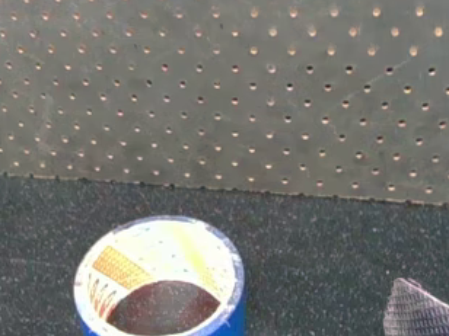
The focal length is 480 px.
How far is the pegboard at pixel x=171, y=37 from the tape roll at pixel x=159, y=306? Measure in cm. ~18.3 centimetres.
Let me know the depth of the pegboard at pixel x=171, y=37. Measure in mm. ~335 millimetres.
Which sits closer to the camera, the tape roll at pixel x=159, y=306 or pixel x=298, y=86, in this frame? The tape roll at pixel x=159, y=306.
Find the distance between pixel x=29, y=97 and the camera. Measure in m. ~0.372 metres.
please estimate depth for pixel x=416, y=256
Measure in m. ~0.328 metres.
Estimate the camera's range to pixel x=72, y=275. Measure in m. ~0.314 metres.
